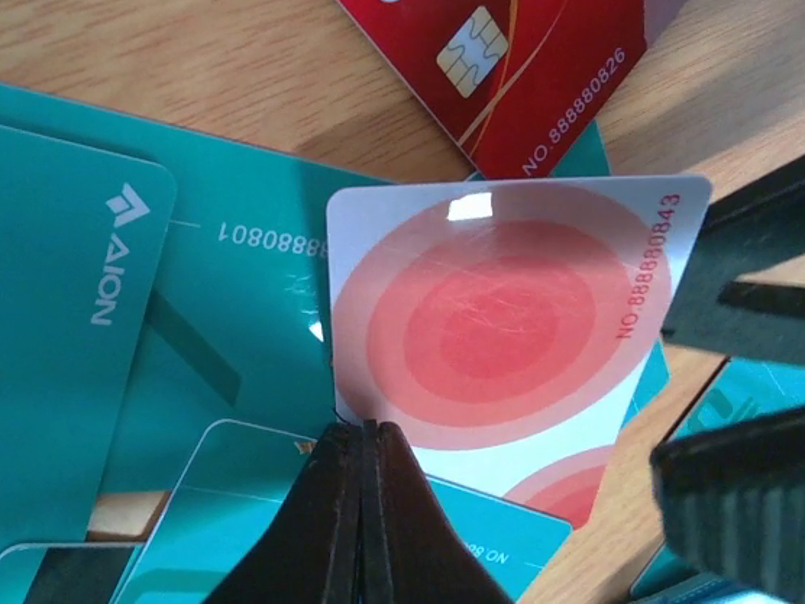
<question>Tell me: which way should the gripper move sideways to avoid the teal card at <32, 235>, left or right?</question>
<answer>right</answer>
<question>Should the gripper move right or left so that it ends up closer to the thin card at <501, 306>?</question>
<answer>right</answer>
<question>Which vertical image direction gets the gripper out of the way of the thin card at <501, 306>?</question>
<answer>down</answer>
